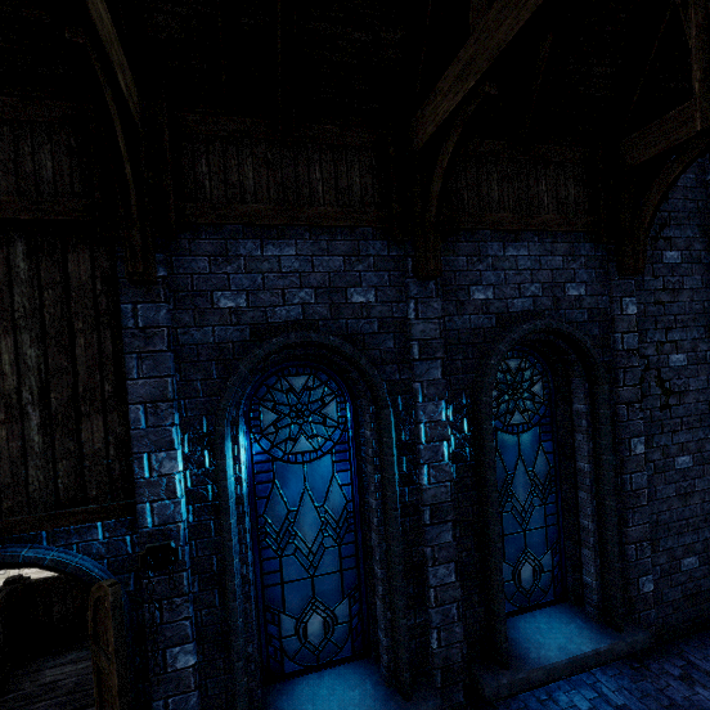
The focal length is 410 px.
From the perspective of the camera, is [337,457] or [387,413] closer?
[387,413]

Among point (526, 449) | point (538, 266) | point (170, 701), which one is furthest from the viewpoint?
point (526, 449)

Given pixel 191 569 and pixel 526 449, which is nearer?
pixel 191 569

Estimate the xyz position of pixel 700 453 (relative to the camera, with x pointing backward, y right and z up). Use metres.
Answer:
(-6.09, 5.15, -1.47)

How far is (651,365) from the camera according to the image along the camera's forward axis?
5864 mm

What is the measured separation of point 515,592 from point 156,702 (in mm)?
4489

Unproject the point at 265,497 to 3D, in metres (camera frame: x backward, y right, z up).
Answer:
(-4.74, -1.04, -1.65)

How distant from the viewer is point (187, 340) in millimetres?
4190

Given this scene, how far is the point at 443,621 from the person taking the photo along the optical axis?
189 inches

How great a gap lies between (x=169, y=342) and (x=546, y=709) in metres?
6.14

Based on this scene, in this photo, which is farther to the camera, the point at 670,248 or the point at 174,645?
the point at 670,248

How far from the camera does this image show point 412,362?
4.81m

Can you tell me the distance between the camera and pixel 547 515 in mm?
5795

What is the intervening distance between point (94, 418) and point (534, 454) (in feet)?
17.8

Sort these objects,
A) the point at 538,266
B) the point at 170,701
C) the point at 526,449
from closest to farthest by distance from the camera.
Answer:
1. the point at 170,701
2. the point at 538,266
3. the point at 526,449

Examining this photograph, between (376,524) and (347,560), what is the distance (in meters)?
0.77

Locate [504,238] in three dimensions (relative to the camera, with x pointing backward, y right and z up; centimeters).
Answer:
(-525, 190, 147)

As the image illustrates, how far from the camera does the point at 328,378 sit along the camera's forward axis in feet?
16.4

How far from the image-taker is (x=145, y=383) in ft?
13.2

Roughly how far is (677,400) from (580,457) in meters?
1.85

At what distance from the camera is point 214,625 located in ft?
13.7

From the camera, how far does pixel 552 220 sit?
538 centimetres

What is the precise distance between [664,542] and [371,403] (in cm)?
494
